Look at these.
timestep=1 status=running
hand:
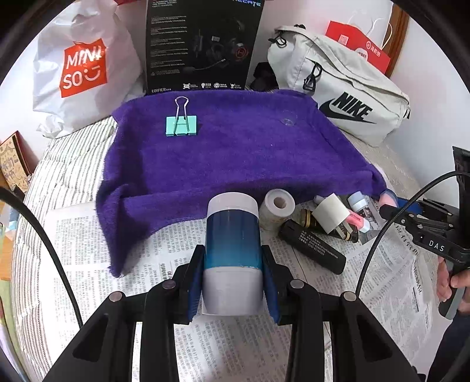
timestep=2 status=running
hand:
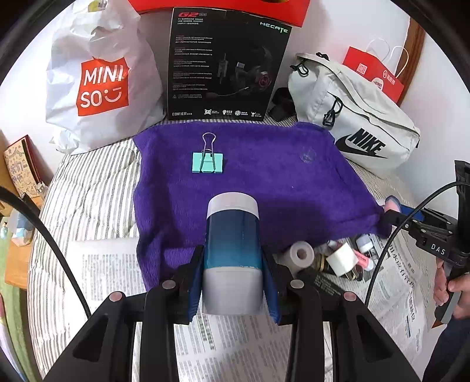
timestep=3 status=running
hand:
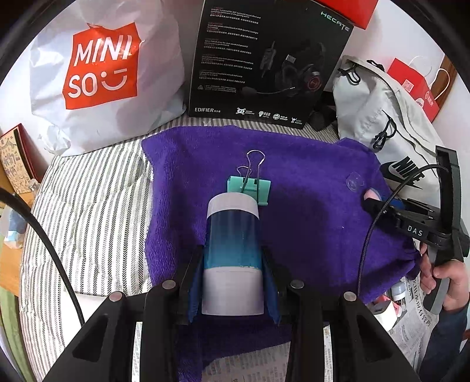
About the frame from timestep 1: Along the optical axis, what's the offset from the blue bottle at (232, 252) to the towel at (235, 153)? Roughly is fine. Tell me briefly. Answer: 13 cm farther.
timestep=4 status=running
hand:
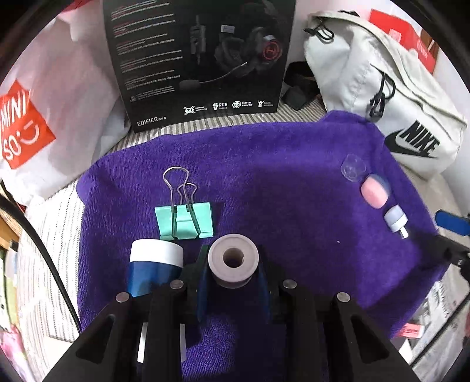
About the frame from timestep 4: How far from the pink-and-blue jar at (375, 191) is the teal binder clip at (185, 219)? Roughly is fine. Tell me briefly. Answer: Somewhere around 18 cm.
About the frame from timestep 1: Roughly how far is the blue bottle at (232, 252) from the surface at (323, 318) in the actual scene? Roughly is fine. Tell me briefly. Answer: Close to 6 cm.
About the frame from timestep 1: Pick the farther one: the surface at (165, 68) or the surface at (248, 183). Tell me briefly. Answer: The surface at (165, 68) is deeper.
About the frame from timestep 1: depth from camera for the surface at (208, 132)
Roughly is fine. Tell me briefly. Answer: 24 cm, roughly.
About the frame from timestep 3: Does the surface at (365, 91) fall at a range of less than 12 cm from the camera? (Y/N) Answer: N.
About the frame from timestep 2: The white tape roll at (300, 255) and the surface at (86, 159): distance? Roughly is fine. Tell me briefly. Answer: Roughly 36 cm in a straight line.
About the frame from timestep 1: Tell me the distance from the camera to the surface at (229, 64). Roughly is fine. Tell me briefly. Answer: Close to 28 cm.
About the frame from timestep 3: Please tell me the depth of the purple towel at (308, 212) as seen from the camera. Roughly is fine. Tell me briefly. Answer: About 19 cm from the camera.
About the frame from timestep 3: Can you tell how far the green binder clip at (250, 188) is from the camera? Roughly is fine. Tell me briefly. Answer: Close to 17 cm.
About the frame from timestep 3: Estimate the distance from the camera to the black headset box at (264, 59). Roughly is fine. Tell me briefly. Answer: Close to 18 cm.
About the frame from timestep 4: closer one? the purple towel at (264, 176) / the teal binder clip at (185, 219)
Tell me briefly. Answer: The teal binder clip.
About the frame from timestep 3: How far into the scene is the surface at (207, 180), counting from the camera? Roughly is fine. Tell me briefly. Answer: 19 cm.
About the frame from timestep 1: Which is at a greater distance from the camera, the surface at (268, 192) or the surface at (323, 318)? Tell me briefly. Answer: The surface at (268, 192).
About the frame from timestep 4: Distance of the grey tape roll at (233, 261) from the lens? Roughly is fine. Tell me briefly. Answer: Estimated at 11 cm.
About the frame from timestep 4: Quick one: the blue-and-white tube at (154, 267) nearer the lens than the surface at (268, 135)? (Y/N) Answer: Y.
